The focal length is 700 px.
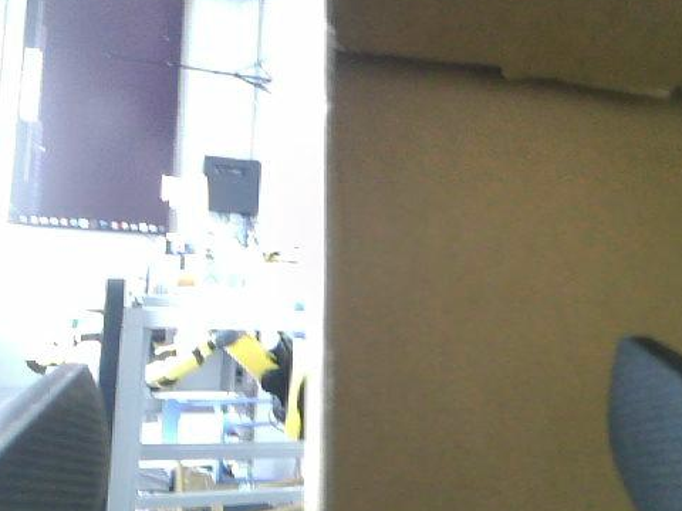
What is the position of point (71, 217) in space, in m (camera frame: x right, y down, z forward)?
(-1.625, -0.230, 4.269)

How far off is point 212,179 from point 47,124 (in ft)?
3.342

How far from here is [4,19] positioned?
160.78 inches

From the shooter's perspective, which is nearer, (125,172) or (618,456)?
(618,456)

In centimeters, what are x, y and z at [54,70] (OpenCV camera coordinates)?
(-168.7, -109.7, 412.9)

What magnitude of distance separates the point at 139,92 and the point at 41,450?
4410mm

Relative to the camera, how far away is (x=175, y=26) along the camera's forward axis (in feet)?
13.771

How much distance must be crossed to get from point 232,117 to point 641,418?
438.5cm

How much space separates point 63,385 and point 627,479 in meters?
0.090

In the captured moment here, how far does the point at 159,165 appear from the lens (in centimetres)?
430.3

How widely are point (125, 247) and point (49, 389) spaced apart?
4.508 m

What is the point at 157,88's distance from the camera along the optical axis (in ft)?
13.911

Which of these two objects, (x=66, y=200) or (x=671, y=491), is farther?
(x=66, y=200)

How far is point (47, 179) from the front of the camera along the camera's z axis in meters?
4.216

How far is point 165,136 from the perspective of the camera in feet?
14.066

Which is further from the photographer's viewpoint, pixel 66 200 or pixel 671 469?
pixel 66 200

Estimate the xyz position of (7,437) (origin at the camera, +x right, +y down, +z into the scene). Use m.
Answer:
(-0.043, 0.023, 0.093)

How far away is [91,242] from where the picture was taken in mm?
4379

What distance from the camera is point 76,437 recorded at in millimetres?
110

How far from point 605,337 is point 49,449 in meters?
0.144

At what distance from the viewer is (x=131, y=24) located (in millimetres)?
4156
